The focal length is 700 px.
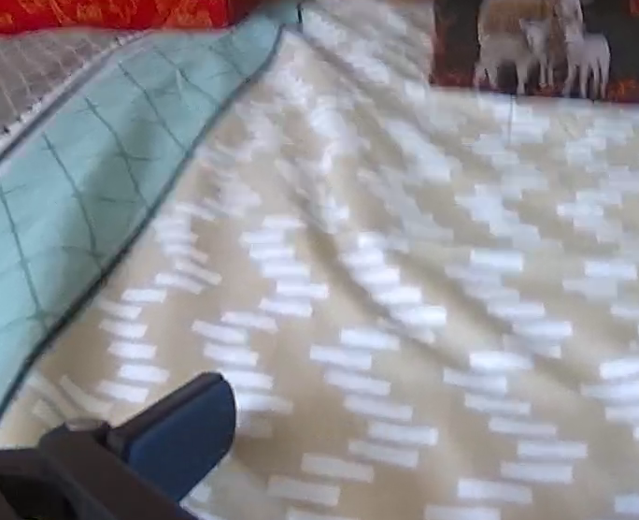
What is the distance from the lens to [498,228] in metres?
0.214

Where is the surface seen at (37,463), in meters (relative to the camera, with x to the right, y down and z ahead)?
(-0.042, 0.029, 0.092)

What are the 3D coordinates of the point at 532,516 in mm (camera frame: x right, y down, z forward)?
(42, 54, 133)

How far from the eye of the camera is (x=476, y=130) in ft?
0.876

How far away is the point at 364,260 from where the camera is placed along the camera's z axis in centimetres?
20.4

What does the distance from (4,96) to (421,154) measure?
0.681 feet

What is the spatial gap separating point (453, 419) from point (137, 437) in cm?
7.8

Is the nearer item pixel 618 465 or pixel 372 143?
pixel 618 465

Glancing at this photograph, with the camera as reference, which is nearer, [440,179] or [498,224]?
[498,224]

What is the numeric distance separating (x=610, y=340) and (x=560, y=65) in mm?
156

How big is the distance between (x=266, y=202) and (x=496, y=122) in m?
0.104

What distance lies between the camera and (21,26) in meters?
0.415

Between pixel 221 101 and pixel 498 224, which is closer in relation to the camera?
pixel 498 224

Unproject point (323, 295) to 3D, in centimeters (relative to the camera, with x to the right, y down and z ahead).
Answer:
(0.1, 1.0, 19.3)

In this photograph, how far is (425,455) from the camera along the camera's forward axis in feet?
0.487

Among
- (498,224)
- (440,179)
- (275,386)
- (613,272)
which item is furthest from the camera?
(440,179)

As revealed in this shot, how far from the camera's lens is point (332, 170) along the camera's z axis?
243 millimetres

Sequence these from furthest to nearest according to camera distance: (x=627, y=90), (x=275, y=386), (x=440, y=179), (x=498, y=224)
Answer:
1. (x=627, y=90)
2. (x=440, y=179)
3. (x=498, y=224)
4. (x=275, y=386)

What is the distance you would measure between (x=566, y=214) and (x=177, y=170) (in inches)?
5.49

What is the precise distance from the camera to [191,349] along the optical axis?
180 millimetres

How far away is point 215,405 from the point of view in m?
0.134

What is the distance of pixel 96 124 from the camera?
27.9 cm

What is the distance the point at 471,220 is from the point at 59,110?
18.8cm
